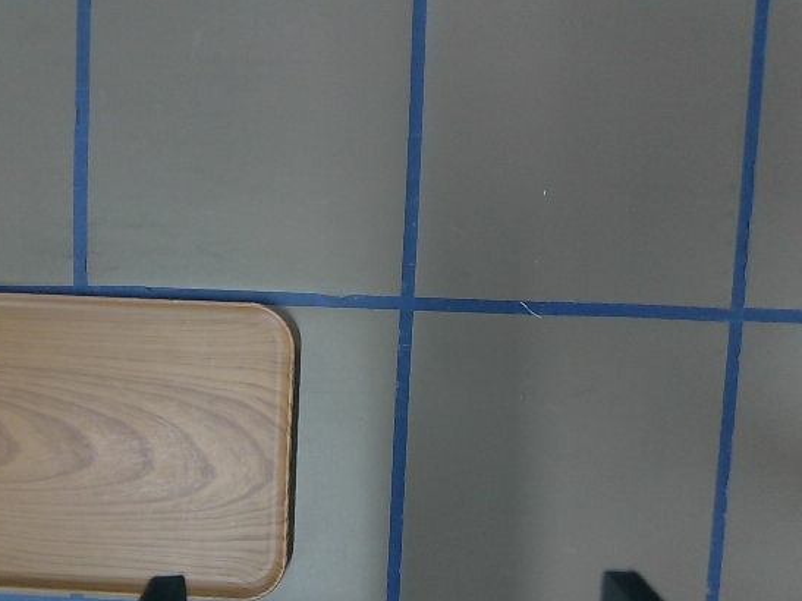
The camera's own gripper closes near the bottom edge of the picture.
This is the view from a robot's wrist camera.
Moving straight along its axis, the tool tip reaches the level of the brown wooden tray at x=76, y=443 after 348 millimetres.
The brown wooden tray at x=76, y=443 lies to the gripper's left.
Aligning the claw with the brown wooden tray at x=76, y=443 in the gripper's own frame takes 211 millimetres left and 55 millimetres down.
